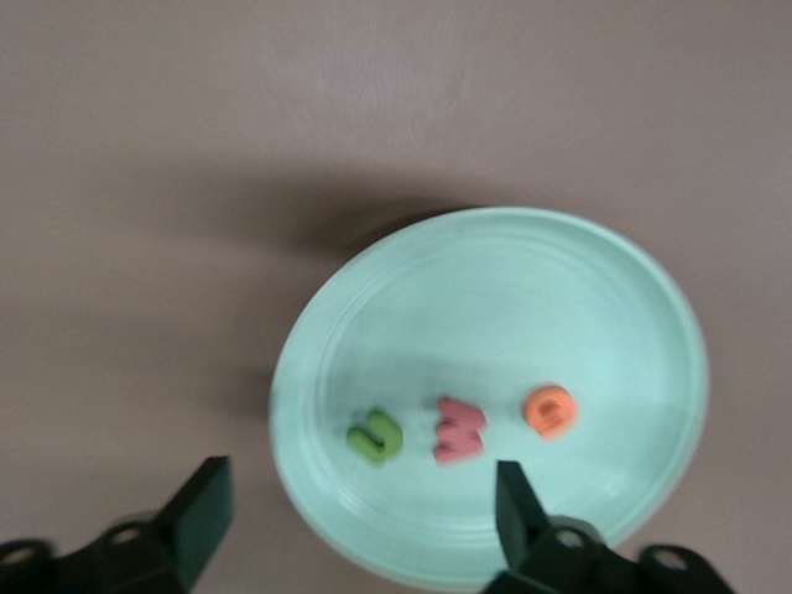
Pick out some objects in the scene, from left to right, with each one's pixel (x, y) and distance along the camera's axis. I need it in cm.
1. green toy letter: [380, 439], 23.9 cm
2. pink toy letter: [460, 425], 23.7 cm
3. mint green plate: [483, 307], 22.4 cm

